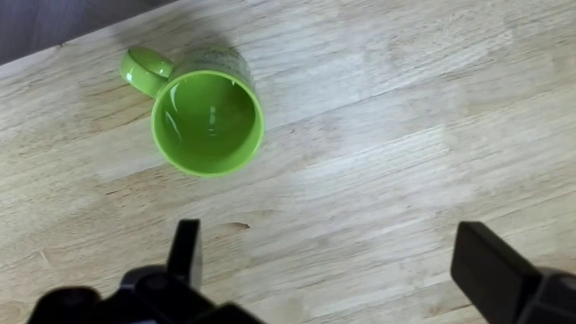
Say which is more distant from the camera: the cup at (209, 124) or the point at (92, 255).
the point at (92, 255)
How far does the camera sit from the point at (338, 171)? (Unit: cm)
49.2 centimetres
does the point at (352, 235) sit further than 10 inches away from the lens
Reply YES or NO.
YES
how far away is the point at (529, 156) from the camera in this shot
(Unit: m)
0.514 metres
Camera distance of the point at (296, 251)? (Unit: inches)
20.8 inches
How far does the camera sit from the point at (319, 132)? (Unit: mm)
471 millimetres
